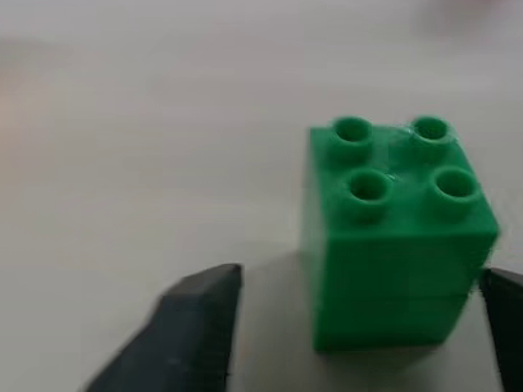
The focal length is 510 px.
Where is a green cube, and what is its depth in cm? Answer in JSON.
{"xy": [398, 236], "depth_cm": 8.6}
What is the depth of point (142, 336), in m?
0.07
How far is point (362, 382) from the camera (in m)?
0.10
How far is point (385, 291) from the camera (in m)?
0.10
